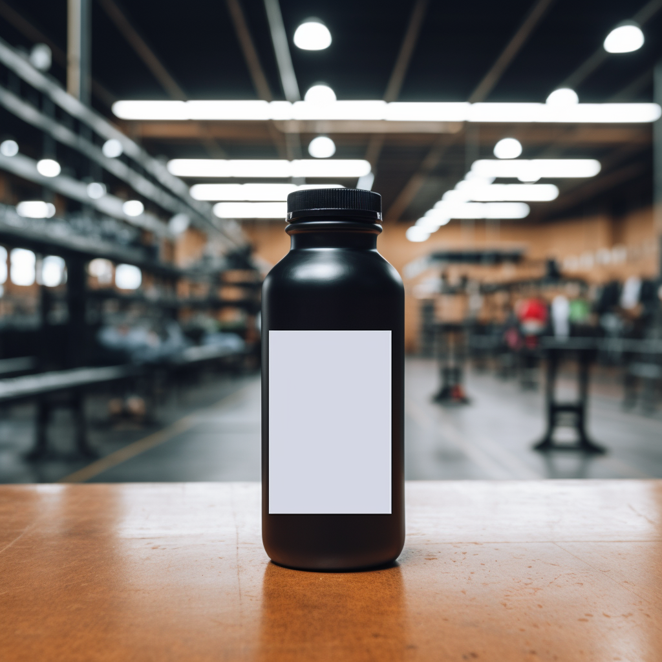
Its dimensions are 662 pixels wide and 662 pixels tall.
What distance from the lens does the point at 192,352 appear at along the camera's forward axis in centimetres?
749

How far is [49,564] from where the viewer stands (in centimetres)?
42

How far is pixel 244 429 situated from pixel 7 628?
4419 millimetres

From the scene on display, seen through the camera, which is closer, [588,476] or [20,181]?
[588,476]

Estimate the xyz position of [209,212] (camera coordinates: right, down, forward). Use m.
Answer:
(-1.95, -1.90, 9.51)

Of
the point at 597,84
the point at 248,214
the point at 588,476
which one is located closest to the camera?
the point at 588,476

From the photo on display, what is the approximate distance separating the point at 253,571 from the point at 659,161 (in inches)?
326

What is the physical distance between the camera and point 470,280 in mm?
10305

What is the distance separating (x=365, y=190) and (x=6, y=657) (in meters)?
0.34

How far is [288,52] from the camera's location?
5758mm

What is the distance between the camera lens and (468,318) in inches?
490

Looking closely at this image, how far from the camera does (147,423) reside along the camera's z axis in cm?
487

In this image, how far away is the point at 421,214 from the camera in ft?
48.7

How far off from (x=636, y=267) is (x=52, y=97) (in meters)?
11.5

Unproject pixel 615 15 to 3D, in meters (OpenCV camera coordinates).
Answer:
(2.50, -2.77, 5.23)

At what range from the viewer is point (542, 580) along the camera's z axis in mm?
386

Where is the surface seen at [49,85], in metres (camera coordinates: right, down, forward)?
(-1.86, -1.62, 3.93)

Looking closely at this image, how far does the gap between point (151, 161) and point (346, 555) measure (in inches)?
280

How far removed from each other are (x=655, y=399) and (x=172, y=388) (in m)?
6.00

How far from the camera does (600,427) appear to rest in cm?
496

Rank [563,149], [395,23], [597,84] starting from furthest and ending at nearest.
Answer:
[563,149]
[597,84]
[395,23]

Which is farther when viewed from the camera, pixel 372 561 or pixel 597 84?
pixel 597 84
